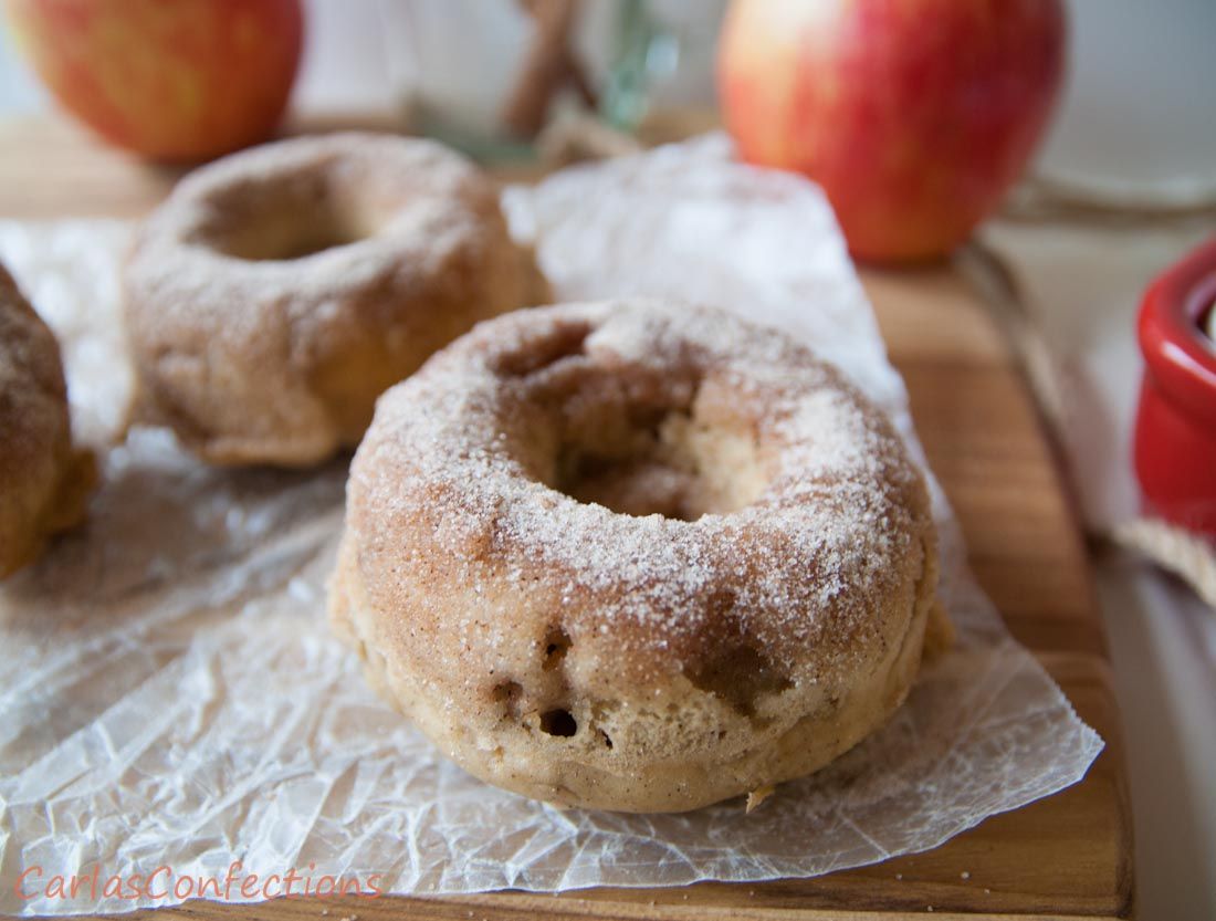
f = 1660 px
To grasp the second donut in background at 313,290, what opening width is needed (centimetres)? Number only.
6.9
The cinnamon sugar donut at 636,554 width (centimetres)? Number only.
7.8
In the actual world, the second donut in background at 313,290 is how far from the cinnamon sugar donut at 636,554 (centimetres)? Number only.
9.1
